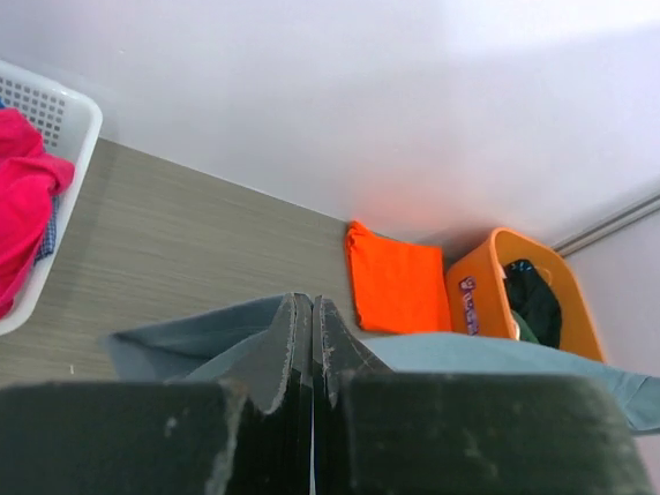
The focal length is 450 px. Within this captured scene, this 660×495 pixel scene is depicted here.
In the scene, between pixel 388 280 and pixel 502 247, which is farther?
pixel 502 247

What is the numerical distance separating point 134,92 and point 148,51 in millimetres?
76

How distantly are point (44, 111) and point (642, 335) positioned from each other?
1.06 meters

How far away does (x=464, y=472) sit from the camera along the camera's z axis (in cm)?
3.0

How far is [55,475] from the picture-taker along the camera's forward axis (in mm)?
30

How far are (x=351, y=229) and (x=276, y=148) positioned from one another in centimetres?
23.6

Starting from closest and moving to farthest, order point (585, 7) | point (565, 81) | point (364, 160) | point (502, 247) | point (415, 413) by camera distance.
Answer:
point (415, 413), point (585, 7), point (565, 81), point (364, 160), point (502, 247)

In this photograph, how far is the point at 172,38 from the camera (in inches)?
22.56

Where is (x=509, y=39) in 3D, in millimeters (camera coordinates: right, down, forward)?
(237, -274, 598)

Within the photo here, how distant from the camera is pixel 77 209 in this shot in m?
0.63

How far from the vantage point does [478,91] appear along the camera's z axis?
0.67m

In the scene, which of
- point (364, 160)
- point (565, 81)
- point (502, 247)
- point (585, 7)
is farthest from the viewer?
point (502, 247)

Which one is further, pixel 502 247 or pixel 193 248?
pixel 502 247

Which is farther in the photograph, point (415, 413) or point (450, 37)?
point (450, 37)

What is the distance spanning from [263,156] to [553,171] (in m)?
0.52

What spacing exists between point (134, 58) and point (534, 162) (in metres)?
0.66

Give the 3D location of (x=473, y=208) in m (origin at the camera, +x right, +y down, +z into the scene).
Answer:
(0.285, -0.078, 0.904)

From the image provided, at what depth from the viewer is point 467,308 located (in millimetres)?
883

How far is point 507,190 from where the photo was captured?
2.820 ft

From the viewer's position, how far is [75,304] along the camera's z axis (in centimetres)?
56.7

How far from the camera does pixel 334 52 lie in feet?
1.97

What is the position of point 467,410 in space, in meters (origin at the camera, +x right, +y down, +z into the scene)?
(0.010, 0.012, 0.033)

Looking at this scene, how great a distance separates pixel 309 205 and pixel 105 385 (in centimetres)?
84.8
